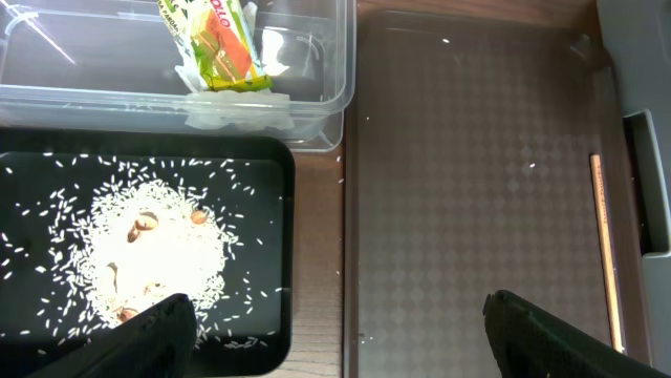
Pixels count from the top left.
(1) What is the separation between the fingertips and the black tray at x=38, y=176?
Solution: 329 mm
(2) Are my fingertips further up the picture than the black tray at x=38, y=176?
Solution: No
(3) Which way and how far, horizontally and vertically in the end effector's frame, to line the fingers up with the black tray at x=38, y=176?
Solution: Left by 260 mm / down by 47 mm
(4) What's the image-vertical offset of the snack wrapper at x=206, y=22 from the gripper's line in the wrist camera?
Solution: Up by 73 mm
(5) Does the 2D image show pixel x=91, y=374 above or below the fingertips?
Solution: Below
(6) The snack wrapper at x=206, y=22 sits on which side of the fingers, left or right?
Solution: Left
